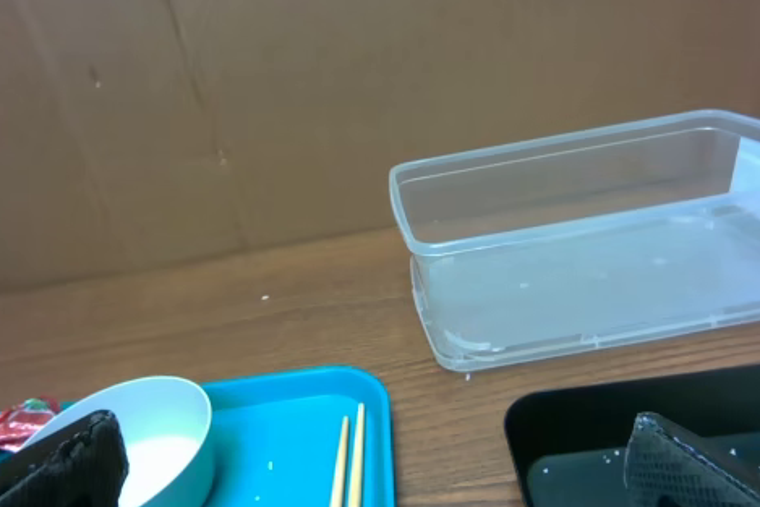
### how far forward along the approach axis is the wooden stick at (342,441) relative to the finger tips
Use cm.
17.8 cm

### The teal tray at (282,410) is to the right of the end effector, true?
no

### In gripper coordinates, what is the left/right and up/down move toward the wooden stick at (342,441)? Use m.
0.020 m to the left; 0.177 m down

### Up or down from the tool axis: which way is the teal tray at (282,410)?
down

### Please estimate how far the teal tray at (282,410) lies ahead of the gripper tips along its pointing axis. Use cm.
21.8 cm

